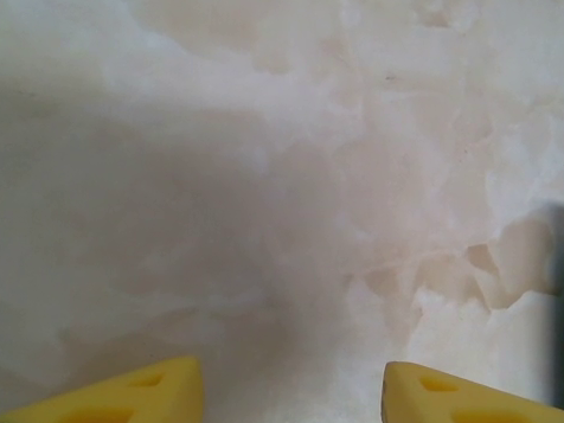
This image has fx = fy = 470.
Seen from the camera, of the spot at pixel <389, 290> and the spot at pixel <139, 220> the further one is the spot at pixel <389, 290>.
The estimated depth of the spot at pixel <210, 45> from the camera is 0.102 meters.
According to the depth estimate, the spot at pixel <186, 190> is 0.098 meters from the camera.
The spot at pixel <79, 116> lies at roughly 0.090 meters from the camera.
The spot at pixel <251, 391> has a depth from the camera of 0.103 meters.
